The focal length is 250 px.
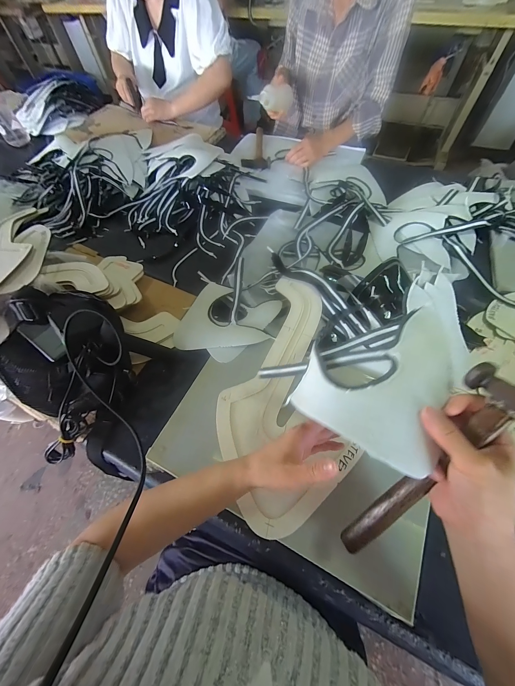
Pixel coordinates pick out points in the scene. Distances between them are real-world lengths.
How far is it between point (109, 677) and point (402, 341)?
0.364 metres

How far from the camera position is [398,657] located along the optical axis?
0.785m

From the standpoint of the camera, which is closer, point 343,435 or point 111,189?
point 343,435

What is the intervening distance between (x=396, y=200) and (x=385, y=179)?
1479 millimetres

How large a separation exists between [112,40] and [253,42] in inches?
50.51

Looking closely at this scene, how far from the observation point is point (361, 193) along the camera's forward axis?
0.696 m

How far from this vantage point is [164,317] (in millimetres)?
549

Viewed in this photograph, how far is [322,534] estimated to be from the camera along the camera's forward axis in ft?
1.124

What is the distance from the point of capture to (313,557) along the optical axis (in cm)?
33.6

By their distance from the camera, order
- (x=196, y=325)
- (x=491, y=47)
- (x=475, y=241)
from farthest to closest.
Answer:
(x=491, y=47), (x=475, y=241), (x=196, y=325)

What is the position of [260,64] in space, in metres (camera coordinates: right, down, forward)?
(0.020, -2.052, 1.869)

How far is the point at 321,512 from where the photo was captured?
0.356 metres

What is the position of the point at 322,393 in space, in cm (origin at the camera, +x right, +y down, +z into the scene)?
(7.4, 5.8, 29.1)

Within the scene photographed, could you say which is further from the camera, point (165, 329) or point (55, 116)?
point (55, 116)

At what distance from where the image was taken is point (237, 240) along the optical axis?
0.668 metres

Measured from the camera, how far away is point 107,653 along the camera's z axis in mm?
176

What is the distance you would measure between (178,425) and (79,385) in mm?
185

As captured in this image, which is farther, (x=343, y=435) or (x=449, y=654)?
(x=449, y=654)

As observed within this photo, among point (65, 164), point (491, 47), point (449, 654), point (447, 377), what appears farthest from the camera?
point (491, 47)

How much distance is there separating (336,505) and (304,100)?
3.758 ft

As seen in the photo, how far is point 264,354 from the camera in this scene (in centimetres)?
47.9

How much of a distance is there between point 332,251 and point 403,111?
2273 mm

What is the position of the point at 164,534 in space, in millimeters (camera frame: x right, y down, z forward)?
(-107, 220, 291)
